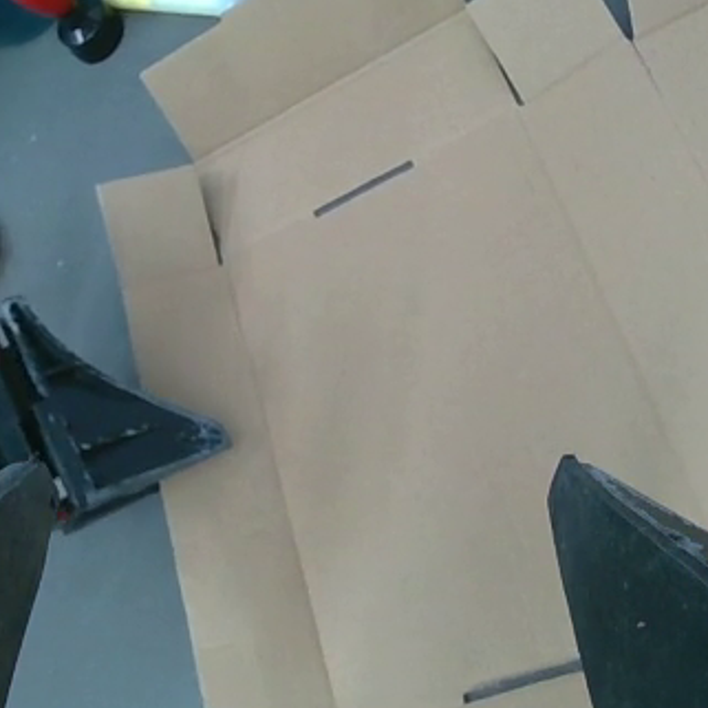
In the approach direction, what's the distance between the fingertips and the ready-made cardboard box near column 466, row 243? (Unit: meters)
about 0.238 meters
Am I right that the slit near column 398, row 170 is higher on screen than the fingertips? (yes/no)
yes
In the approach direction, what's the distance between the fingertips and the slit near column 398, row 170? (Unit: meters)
about 0.289 meters
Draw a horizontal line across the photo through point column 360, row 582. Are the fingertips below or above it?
above
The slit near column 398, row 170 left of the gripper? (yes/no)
no
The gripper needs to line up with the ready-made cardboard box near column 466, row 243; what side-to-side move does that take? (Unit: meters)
right: 0.076 meters
